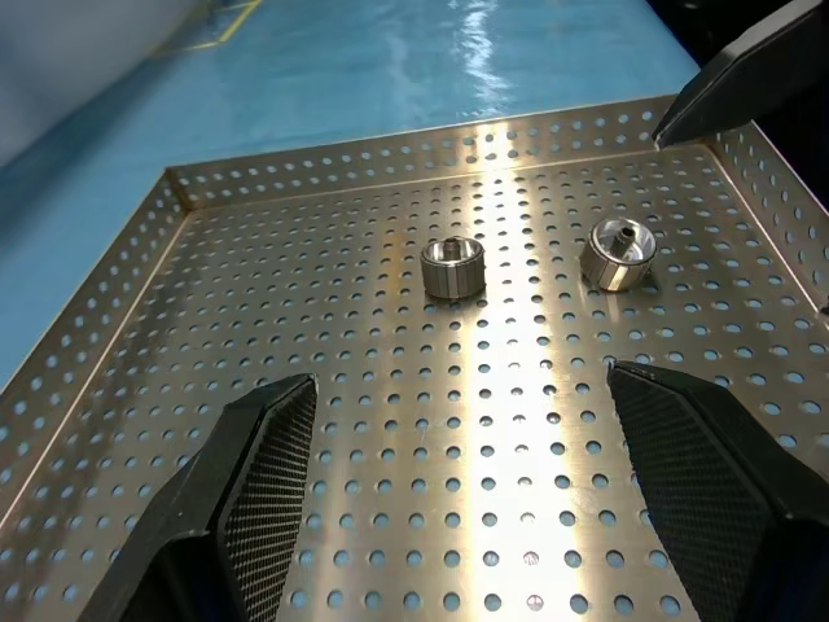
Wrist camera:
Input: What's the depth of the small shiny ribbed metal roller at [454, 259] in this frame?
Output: Somewhere near 30.3 centimeters.
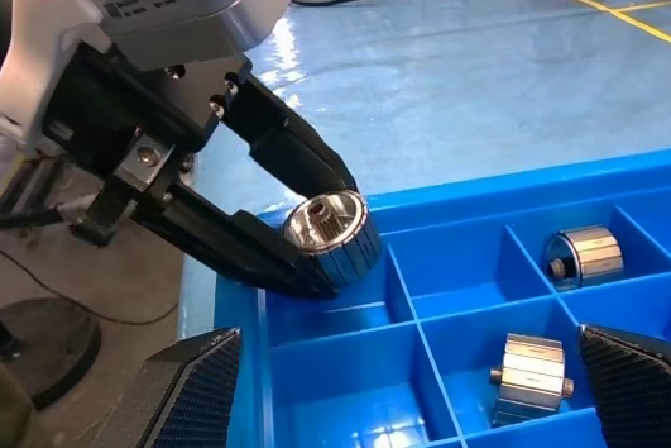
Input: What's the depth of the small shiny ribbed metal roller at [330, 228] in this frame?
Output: Somewhere near 19.0 centimeters.
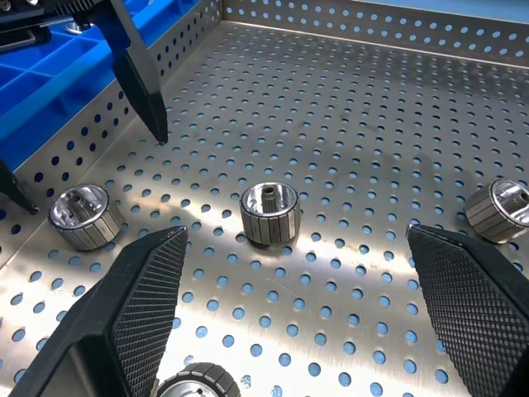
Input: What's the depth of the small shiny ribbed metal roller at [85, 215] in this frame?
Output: Somewhere near 20.1 centimeters.
